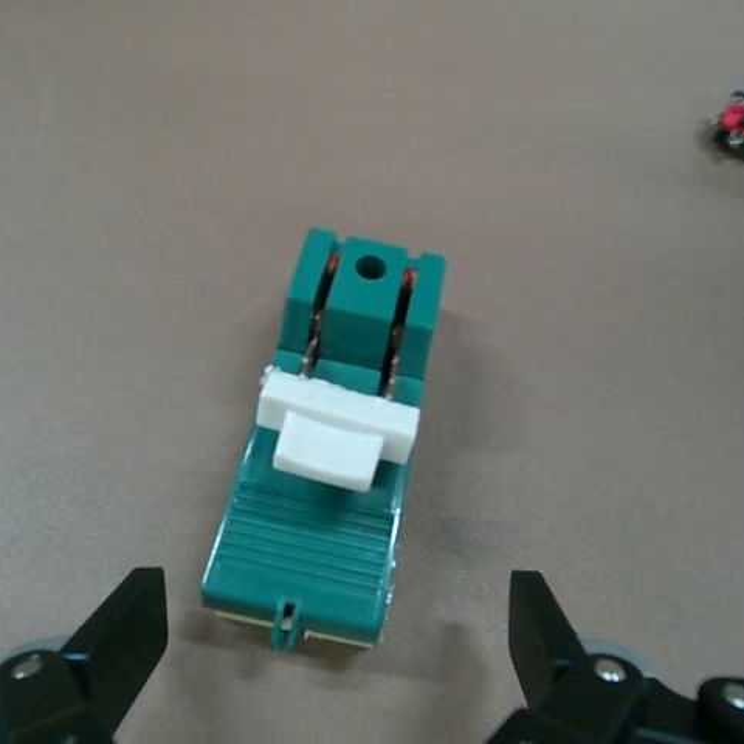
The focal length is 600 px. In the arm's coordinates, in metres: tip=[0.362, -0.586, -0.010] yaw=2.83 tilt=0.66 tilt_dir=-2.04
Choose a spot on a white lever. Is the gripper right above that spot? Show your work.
White lever: at (332, 433)
Where the gripper would land: (337, 605)
Error right in the image ≈ -0.004 m
Error up in the image ≈ 0.028 m
Image right, in the arm's axes = (cos(yaw), sin(yaw)) = (cos(2.83), sin(2.83)) = (-0.952, 0.307)
Image up, in the arm's axes = (-sin(yaw), cos(yaw)) = (-0.307, -0.952)
Move = error right × image right + error up × image up = -0.004 × (-0.952, 0.307) + 0.028 × (-0.307, -0.952) = (-0.005, -0.028) m
New position = tip + move = (0.362, -0.586) + (-0.005, -0.028) = (0.357, -0.614) m
Distance to move = √((-0.005)² + (-0.028)²) = 0.028 m
Lined up (within 0.02 m)? 0.028 ≥ 0.02, so no
